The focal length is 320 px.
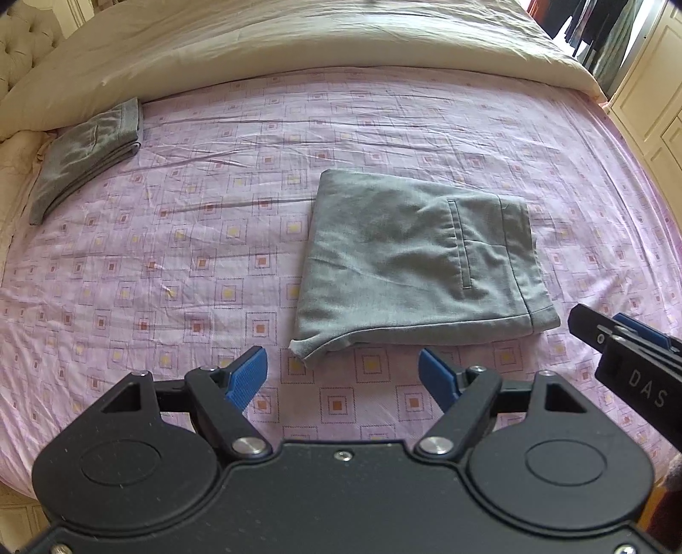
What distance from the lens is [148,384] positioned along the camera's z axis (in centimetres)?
8.3

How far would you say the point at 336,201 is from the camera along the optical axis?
15.08 inches

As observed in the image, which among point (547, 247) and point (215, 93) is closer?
point (547, 247)

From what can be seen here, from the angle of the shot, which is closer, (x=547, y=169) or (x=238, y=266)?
(x=238, y=266)

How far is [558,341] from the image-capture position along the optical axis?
33.2 cm

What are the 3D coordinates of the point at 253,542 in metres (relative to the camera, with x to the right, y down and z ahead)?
(-0.015, 0.042, 0.036)

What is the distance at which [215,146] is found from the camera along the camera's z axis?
462 mm

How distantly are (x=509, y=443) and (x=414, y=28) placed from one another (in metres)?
0.780

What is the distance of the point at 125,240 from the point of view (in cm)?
39.0

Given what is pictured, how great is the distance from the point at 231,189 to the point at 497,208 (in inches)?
14.55

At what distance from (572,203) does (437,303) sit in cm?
33.7

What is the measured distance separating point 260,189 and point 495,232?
0.323m

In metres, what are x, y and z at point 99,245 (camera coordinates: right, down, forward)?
(-0.388, -0.055, 0.386)

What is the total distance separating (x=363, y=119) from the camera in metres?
0.486

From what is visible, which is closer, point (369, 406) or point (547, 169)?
point (369, 406)

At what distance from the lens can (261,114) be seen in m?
0.495

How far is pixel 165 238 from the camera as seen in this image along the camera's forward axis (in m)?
0.389

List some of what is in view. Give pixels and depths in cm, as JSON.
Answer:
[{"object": "purple patterned bed sheet", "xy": [170, 264], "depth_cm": 37.3}, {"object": "cream duvet", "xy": [298, 38], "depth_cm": 51.0}, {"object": "grey pants", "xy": [418, 264], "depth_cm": 35.1}]
